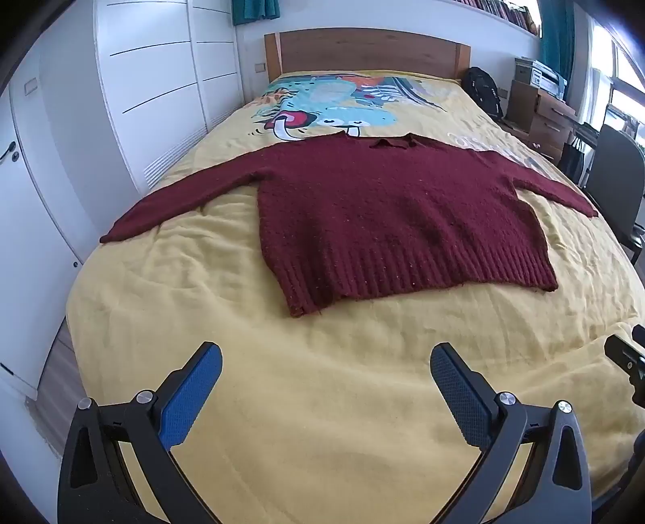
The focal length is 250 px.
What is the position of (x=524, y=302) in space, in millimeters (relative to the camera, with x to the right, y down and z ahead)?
(270, 42, 247)

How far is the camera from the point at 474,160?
0.475 m

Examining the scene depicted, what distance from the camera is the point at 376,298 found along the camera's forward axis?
0.906 ft

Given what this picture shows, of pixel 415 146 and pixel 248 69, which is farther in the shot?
pixel 248 69

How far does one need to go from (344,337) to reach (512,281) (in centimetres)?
24.0

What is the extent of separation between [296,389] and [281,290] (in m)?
0.118

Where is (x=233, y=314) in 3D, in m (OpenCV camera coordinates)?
(-0.102, 0.049, 0.270)

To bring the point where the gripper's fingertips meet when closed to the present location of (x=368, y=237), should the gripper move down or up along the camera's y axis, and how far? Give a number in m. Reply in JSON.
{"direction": "up", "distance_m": 0.080}

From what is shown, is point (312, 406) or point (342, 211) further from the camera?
point (342, 211)

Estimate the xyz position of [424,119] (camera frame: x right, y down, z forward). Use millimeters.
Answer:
(388, -577, 749)

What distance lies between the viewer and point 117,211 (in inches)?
32.83

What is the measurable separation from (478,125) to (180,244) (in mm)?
1210

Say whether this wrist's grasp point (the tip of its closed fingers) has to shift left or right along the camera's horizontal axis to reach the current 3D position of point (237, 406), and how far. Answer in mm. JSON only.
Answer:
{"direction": "left", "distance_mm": 78}

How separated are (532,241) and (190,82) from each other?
168.4 cm

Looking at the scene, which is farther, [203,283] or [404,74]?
[404,74]

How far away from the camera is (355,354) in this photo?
241 mm

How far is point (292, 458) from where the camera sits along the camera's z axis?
0.538ft

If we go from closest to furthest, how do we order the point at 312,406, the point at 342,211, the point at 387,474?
the point at 387,474 < the point at 312,406 < the point at 342,211

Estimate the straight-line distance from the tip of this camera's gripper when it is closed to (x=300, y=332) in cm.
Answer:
13.3

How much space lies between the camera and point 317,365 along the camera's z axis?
0.769 ft

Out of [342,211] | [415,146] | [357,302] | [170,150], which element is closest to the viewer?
[357,302]

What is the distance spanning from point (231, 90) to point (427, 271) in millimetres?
2018

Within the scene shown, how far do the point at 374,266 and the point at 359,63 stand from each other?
188.3 centimetres

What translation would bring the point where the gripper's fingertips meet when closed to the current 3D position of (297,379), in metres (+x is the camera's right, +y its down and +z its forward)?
(-0.023, 0.069, 0.090)

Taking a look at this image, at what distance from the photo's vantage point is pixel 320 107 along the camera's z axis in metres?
0.856

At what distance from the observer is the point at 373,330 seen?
10.04 inches

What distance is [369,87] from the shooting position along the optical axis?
1.162m
